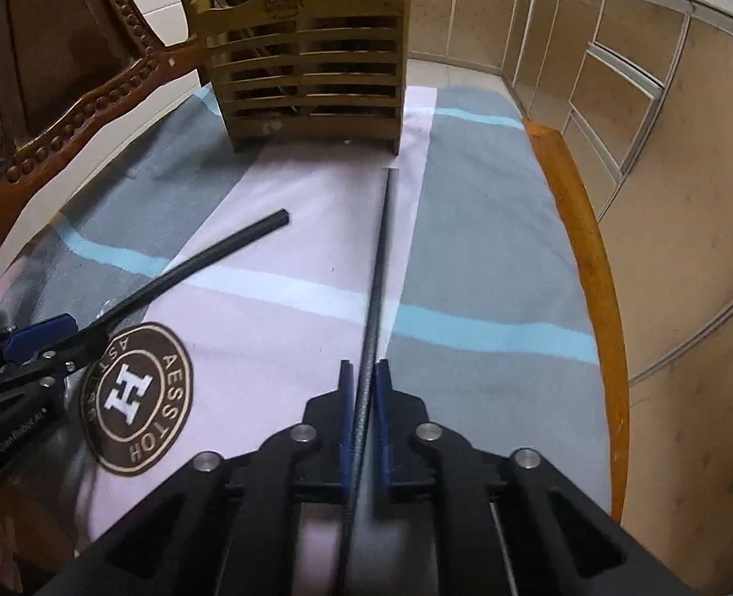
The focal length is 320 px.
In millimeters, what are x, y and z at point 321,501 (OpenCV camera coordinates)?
(-11, 52, 69)

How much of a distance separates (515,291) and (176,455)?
6.66 inches

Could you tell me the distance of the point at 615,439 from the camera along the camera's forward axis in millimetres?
106

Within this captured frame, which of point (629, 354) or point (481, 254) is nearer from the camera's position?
point (481, 254)

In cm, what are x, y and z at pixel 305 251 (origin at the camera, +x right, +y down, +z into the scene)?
(-3.2, -2.4, 16.3)

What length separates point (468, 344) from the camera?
0.130m

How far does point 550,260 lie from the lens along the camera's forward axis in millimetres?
153

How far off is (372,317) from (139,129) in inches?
11.63

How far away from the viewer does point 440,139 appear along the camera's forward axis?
0.716 feet

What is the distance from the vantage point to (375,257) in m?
0.159

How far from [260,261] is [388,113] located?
0.132 meters

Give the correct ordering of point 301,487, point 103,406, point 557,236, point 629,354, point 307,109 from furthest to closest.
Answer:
1. point 629,354
2. point 307,109
3. point 557,236
4. point 103,406
5. point 301,487

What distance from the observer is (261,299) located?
0.482 feet

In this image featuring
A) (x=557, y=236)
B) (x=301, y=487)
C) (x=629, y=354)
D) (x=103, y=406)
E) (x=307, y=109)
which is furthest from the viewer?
(x=629, y=354)

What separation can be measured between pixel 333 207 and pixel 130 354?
142 millimetres

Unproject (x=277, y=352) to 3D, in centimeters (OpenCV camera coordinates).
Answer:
(-3.8, 2.3, 13.1)

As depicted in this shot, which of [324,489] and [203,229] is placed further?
[203,229]

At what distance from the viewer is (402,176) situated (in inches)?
7.73

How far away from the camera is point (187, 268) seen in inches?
6.19

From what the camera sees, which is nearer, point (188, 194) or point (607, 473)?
point (607, 473)

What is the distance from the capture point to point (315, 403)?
0.320 feet

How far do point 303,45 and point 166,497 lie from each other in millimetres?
228

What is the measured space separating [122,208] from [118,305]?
106mm
